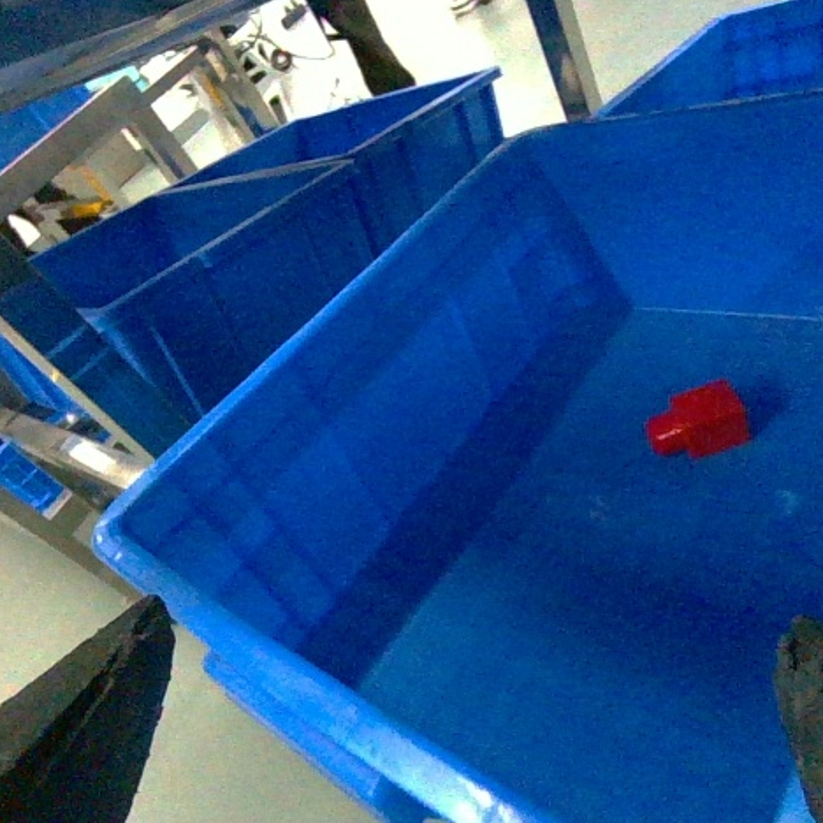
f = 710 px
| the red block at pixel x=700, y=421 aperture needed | 6 cm |
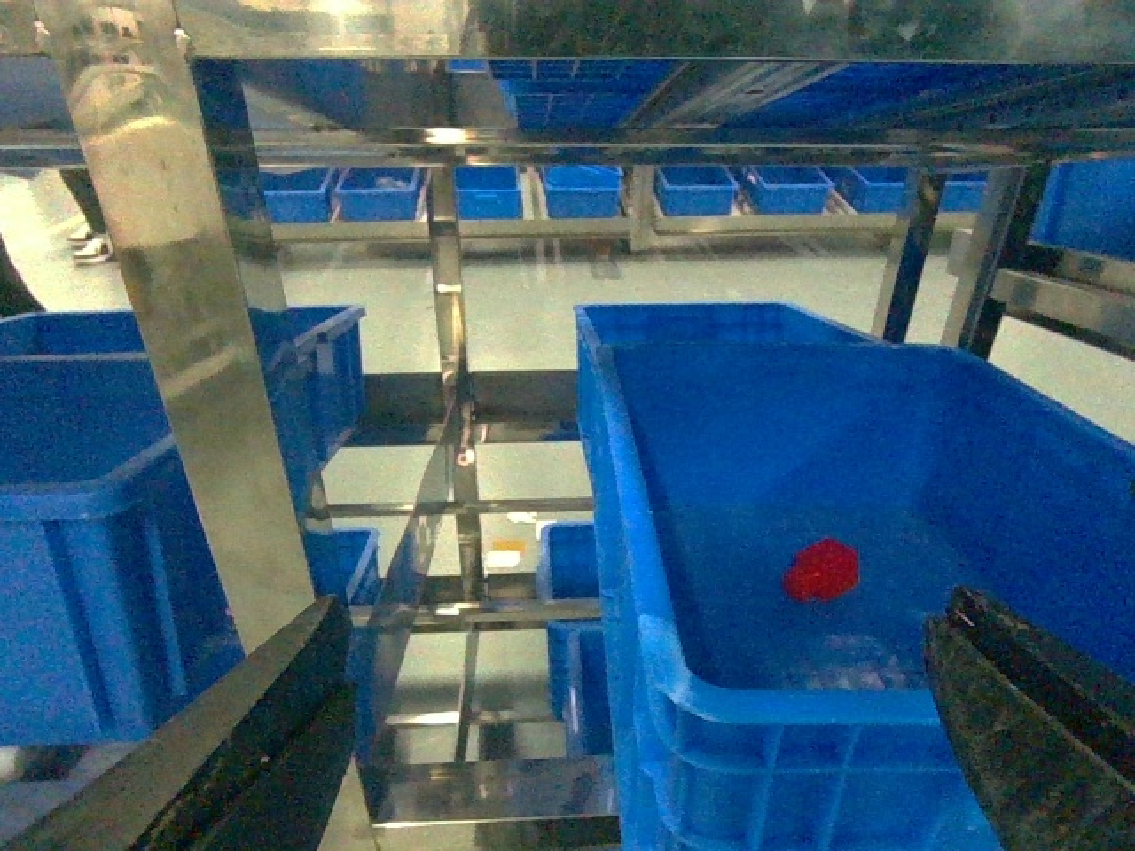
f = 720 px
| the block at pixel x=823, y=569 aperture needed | 6 cm |
